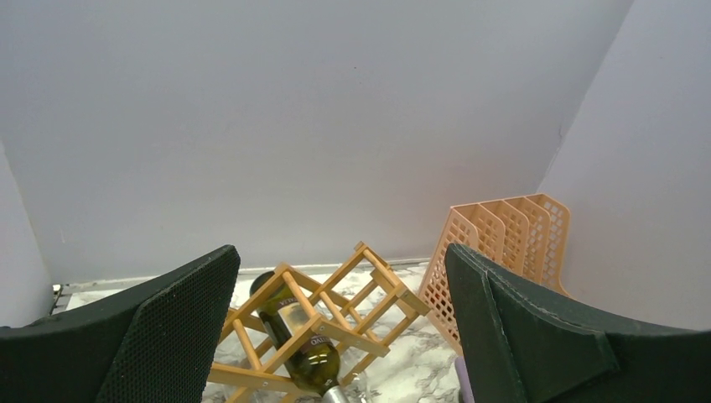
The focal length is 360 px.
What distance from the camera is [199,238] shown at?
2.582 ft

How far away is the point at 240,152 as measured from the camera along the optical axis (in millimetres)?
714

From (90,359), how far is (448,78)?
2.635 feet

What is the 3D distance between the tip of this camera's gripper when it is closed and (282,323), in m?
0.436

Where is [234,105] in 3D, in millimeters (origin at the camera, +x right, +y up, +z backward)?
(-228, 184, -663)

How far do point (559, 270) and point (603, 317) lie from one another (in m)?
0.929

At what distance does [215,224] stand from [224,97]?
278 millimetres

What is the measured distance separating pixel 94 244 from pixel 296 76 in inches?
20.62

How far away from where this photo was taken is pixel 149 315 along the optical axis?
0.276 ft

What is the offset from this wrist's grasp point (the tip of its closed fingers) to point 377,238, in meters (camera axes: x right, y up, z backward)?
(0.056, -0.065, -0.806)

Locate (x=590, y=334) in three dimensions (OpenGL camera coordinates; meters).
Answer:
(0.039, -0.022, -0.060)

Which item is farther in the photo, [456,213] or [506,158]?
[506,158]

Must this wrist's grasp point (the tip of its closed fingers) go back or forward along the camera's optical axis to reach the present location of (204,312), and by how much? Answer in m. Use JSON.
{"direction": "back", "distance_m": 0.034}

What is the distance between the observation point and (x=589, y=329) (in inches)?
2.50

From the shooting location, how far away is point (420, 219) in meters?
0.969

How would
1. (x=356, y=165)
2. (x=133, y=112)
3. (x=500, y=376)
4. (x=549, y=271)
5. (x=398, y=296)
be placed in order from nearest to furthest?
1. (x=500, y=376)
2. (x=398, y=296)
3. (x=133, y=112)
4. (x=356, y=165)
5. (x=549, y=271)

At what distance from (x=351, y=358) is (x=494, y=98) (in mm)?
643

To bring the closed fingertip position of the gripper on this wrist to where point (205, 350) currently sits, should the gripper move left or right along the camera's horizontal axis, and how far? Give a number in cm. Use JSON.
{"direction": "left", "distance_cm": 4.2}

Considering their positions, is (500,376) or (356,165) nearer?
(500,376)

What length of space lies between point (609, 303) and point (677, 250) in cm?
20.1

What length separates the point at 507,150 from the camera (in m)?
0.936

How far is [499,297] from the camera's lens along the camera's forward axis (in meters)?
0.097

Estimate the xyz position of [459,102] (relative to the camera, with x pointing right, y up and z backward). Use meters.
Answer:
(0.224, 0.232, -0.810)

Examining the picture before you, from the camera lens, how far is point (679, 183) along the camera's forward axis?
73.7cm

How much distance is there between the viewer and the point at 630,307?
0.828 meters

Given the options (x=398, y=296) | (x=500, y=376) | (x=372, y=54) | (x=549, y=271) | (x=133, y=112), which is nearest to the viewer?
(x=500, y=376)

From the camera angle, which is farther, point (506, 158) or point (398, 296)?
point (506, 158)
